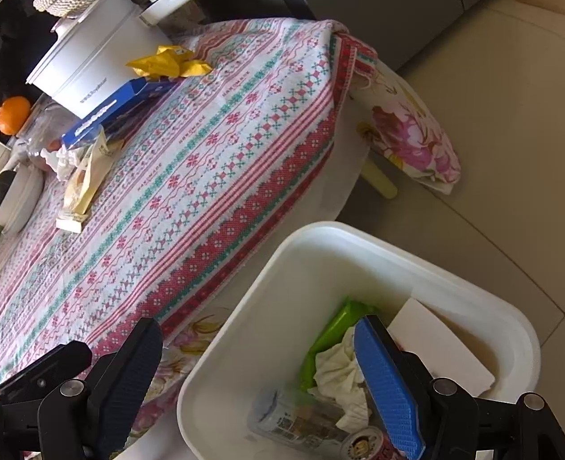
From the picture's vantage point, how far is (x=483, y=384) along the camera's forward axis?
0.657ft

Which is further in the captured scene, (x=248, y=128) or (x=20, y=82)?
(x=20, y=82)

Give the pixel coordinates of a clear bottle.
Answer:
[294, 420]

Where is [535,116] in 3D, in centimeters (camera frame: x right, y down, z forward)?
(47.8, -21.0, 46.2)

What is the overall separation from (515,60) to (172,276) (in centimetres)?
78.4

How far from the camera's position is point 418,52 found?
601mm

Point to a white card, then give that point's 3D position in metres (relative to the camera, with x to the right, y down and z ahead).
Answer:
(443, 352), at (0.134, 0.099, 0.238)

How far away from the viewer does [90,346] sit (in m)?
0.264

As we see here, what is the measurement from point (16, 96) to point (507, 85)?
3.262 ft

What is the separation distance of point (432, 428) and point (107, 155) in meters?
0.479

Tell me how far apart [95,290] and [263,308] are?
0.591 ft

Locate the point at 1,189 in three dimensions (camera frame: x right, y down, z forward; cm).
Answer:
(-59.5, -8.8, 51.6)

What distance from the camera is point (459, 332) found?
248 mm

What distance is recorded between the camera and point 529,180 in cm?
42.9

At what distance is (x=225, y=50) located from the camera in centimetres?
40.3

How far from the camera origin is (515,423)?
0.050m

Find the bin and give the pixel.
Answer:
(303, 251)

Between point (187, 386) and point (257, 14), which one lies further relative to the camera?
point (257, 14)

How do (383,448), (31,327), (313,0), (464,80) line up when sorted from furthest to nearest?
(464,80)
(313,0)
(31,327)
(383,448)

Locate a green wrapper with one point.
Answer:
(341, 322)

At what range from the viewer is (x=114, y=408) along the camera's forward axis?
58mm
